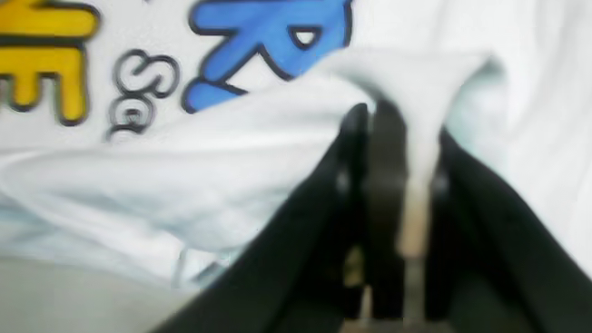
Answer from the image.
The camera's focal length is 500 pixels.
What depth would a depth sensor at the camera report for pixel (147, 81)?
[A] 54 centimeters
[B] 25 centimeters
[B] 25 centimeters
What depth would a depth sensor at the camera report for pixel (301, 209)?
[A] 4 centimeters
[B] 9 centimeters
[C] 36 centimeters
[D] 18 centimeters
[B] 9 centimeters
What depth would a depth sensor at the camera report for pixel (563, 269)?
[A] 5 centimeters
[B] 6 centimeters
[B] 6 centimeters
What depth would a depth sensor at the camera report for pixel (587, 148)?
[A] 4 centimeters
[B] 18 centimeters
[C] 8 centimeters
[B] 18 centimeters
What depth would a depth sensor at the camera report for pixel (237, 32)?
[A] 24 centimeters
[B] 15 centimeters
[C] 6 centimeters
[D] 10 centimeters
[A] 24 centimeters
